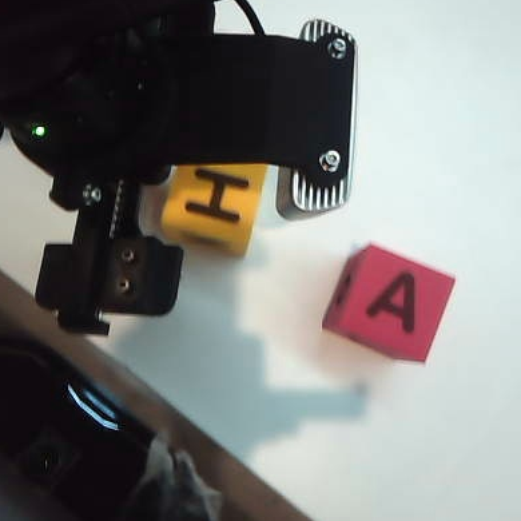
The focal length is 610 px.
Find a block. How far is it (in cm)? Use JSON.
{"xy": [389, 299], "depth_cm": 32.8}
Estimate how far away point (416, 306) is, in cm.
32.8
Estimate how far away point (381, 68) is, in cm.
40.6
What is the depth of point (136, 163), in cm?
21.5
